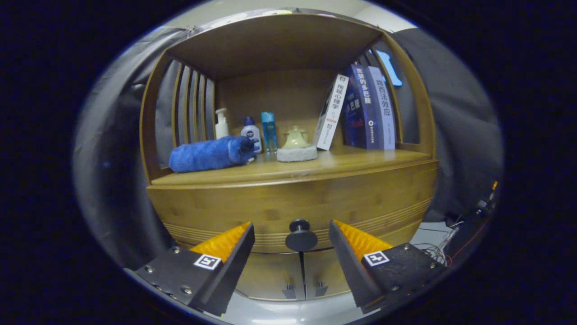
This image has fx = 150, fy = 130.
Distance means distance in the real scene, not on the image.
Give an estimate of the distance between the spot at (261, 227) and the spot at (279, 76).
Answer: Approx. 57.0 cm
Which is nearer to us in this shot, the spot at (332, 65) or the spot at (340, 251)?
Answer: The spot at (340, 251)
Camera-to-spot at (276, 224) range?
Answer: Approx. 17.8 cm
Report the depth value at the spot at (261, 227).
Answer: Approx. 17.9 cm
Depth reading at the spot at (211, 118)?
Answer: Approx. 45.6 cm
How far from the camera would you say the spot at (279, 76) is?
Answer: Approx. 45.9 cm
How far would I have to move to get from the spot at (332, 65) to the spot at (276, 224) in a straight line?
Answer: Approx. 61.4 cm
